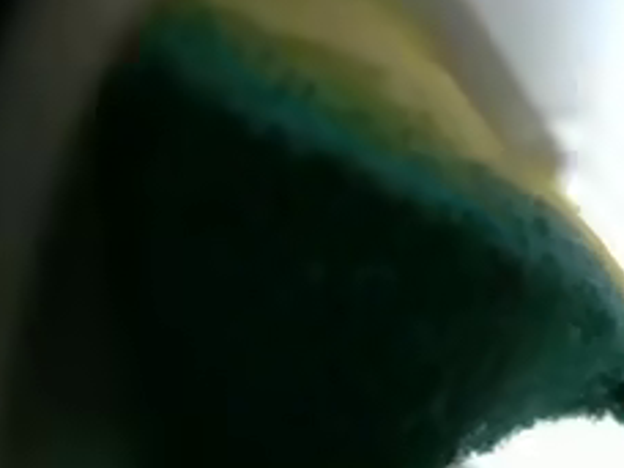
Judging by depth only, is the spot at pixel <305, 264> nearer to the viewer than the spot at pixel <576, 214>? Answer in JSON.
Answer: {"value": true}
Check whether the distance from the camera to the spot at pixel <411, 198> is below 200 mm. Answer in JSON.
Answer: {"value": true}
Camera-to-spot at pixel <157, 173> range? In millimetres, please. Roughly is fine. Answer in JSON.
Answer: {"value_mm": 77}
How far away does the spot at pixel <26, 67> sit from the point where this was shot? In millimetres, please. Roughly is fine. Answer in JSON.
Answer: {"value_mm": 74}
